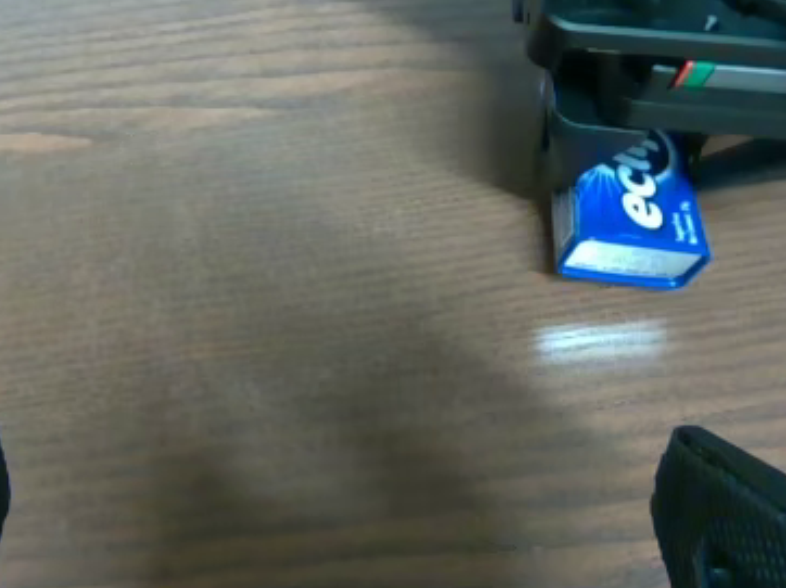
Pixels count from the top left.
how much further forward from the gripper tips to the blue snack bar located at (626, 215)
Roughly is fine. Estimated 0.11 metres.
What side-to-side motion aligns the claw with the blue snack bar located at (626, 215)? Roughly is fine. Around 0.09 metres to the right.
